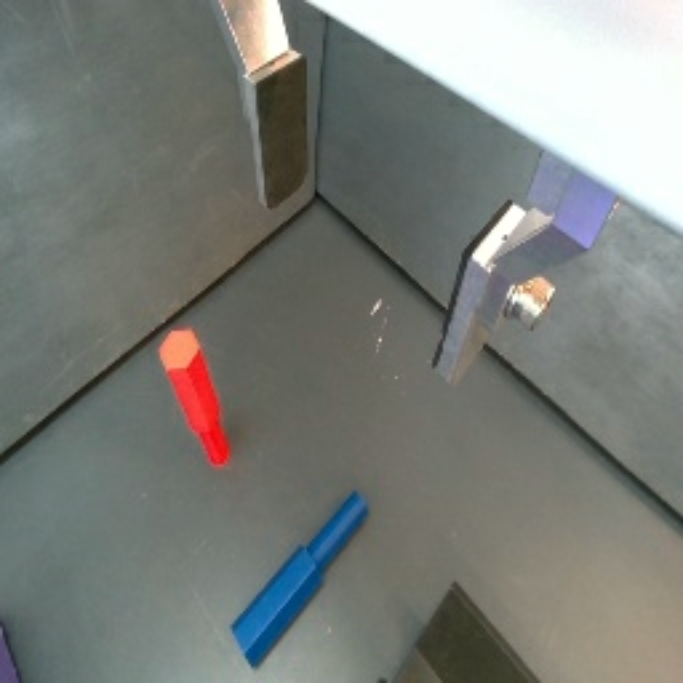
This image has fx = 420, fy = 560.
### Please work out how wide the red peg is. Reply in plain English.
For the red peg, the width is 1.9 cm.

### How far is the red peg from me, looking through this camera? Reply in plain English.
Along the camera's viewing axis, the red peg is 24.5 cm out.

